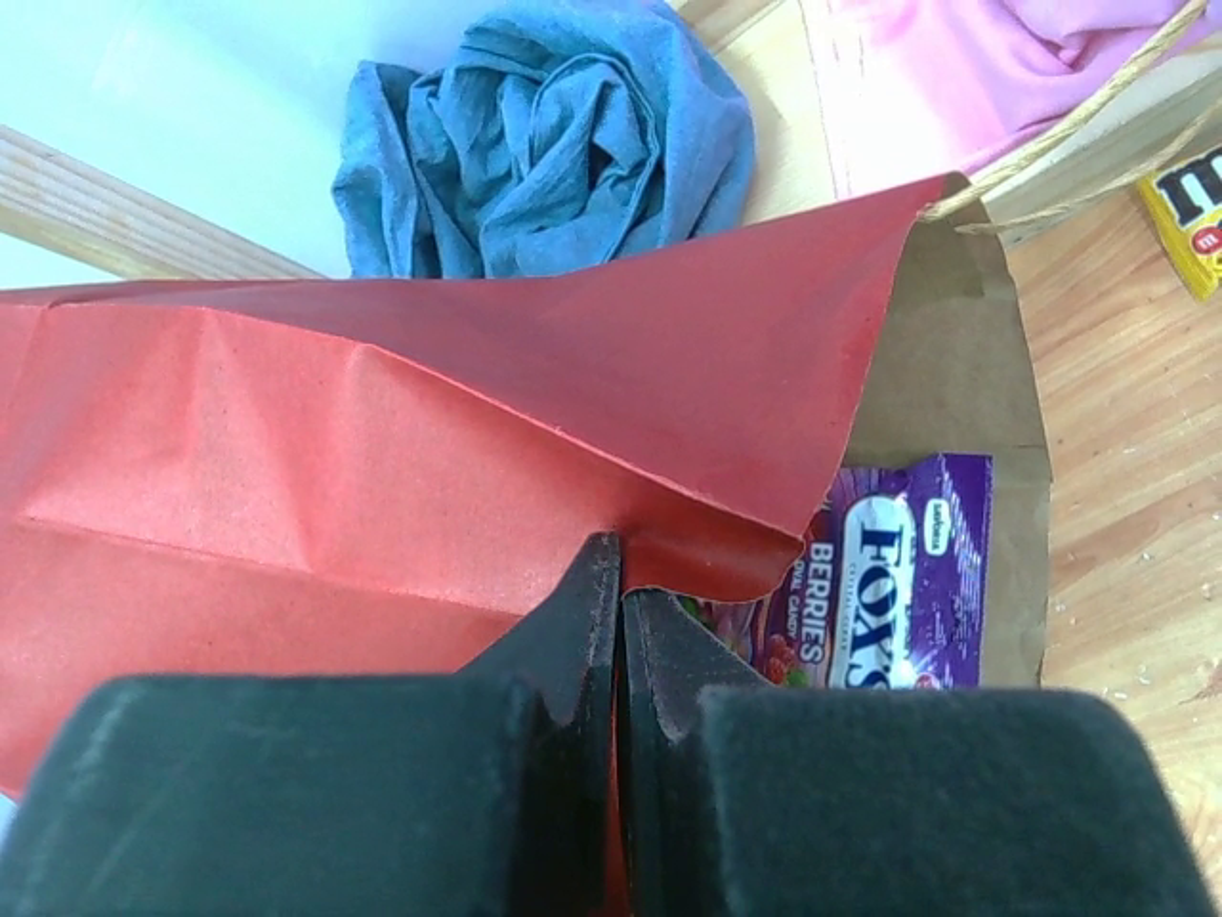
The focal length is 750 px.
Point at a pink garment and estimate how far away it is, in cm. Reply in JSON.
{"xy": [957, 77], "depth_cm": 38.0}
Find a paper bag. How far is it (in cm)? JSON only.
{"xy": [273, 478], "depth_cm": 15.8}
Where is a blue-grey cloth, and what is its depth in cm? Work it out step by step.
Pixel: (583, 138)
Edges: (342, 145), (751, 129)
Size in pixels = √((751 - 342)² + (145 - 129)²) = 409 px
Real size ≈ 23.1 cm
Distance = focal length · real size / size in pixels = 750 · 23.1 / 409 = 42.4 cm
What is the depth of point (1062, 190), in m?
0.331
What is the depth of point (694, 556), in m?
0.141
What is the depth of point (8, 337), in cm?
16.8
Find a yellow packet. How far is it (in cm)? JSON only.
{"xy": [1180, 195], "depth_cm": 31.4}
